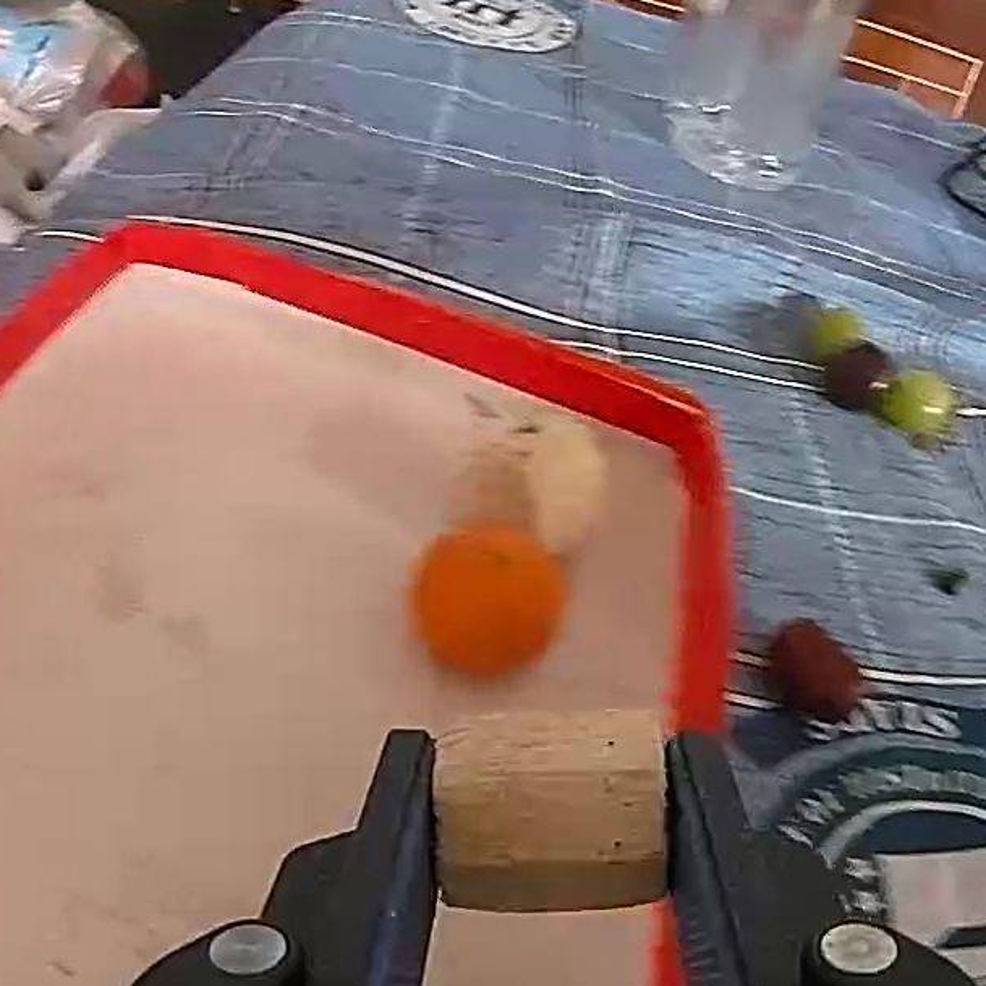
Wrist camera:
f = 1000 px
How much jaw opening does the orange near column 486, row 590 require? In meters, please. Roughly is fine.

About 0.04 meters across.

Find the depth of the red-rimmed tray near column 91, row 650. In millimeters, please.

Estimated at 208 millimeters.

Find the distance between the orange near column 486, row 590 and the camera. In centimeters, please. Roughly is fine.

23 centimeters.

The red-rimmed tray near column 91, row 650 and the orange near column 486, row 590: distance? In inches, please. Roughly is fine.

It comes to 4 inches.

